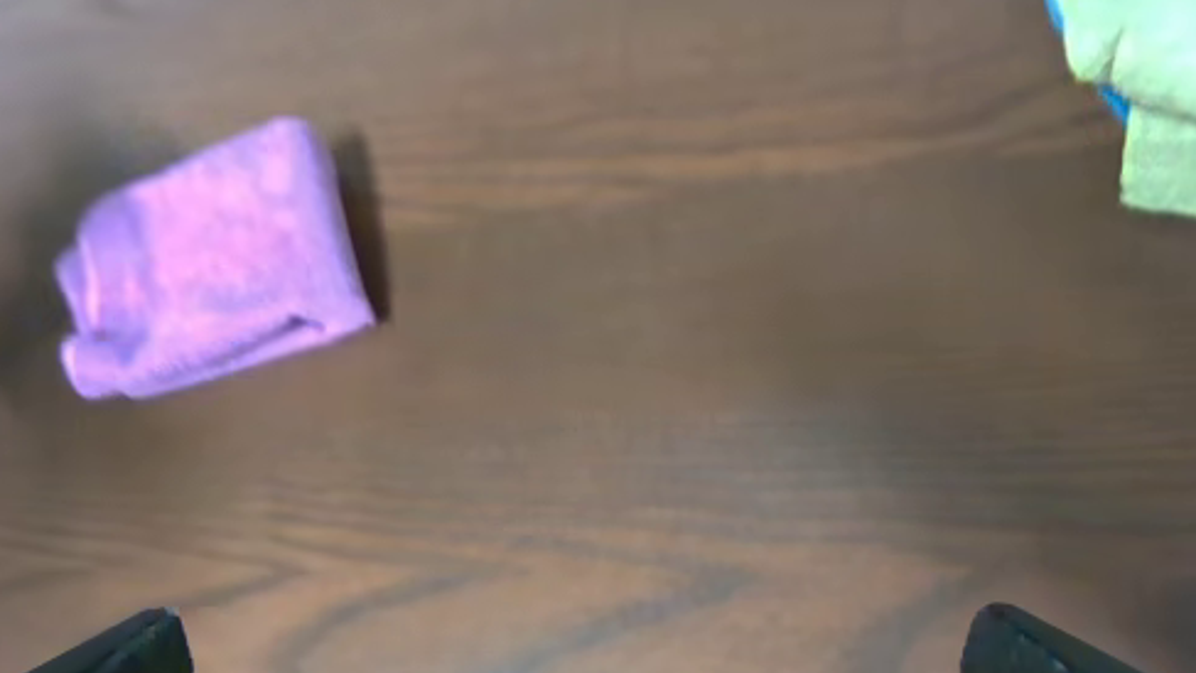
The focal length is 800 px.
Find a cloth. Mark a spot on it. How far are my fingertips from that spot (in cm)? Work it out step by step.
Where the fingertips would meet: pixel (563, 669), depth ≈ 9.5 cm
Cloth: pixel (217, 259), depth ≈ 39.2 cm
Forward = object depth - fingertip depth = 39.2 - 9.5 = 29.7 cm
Right of the fingertips ≈ -17.1 cm
Down from the fingertips ≈ -9.3 cm
Total distance = √(forward² + right² + down²) = √(29.7² + (-17.1)² + (-9.3)²) = 35.5 cm
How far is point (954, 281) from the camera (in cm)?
32.1
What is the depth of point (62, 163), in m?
0.529
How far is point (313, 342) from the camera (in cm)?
39.9
